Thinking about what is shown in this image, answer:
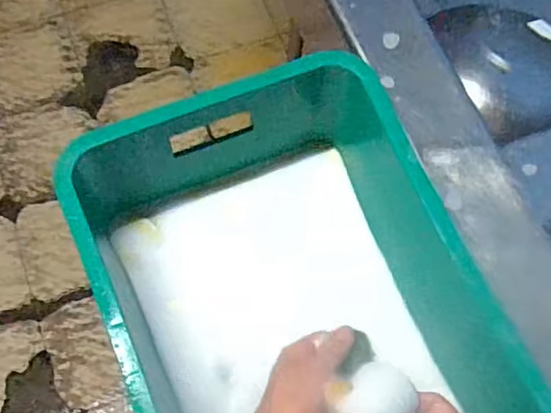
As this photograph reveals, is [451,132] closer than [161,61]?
Yes

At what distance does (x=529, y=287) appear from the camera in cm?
59.3

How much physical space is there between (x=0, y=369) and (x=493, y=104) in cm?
126.4

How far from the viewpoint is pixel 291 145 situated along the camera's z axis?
2.514 ft

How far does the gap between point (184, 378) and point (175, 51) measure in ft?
4.579

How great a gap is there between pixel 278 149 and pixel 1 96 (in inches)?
52.06

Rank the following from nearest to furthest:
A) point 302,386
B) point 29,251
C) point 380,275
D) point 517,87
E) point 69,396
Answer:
point 302,386
point 380,275
point 517,87
point 69,396
point 29,251

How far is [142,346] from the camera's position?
26.09 inches

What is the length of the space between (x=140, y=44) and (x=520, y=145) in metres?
1.449

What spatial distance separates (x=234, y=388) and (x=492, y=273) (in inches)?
12.14

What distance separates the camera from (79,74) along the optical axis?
1801mm

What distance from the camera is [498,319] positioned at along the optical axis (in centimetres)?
54.6

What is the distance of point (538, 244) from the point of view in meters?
0.617

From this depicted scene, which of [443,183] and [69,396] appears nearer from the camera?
[443,183]

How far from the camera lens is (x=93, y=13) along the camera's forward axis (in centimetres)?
191.3

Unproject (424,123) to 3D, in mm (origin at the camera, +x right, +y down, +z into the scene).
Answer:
(169, -90, 684)

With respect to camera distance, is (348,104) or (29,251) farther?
(29,251)

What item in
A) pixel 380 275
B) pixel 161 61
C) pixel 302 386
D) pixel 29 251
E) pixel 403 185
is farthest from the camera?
pixel 161 61

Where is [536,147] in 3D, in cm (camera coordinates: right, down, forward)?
(29.1, -6.1, 67.3)

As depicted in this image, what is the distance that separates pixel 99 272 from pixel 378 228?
34.8 cm

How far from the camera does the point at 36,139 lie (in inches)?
65.89

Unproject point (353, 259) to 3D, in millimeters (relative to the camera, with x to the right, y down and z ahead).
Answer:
(109, 77, 808)

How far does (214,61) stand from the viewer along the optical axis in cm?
181.8
